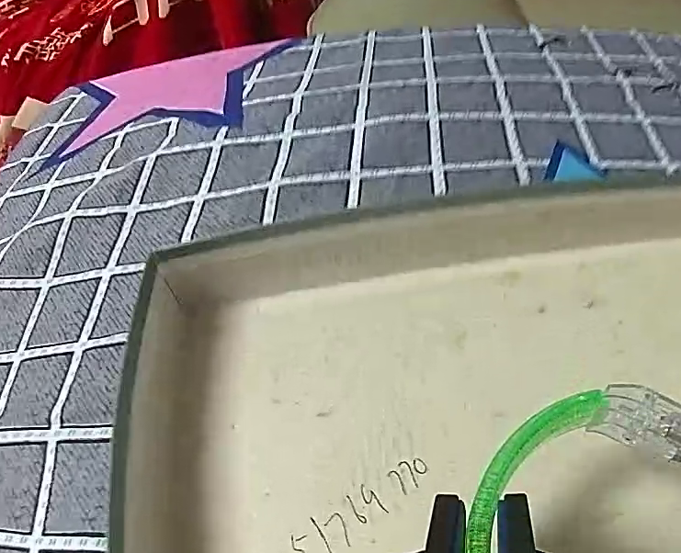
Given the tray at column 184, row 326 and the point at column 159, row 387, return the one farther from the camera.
The tray at column 184, row 326
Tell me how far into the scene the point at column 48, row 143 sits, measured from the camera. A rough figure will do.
About 0.37 meters
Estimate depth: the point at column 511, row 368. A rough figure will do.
About 0.18 meters
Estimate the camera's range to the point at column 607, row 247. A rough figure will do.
About 0.21 meters
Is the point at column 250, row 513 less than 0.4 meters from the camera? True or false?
True
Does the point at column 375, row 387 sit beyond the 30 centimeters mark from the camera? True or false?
False
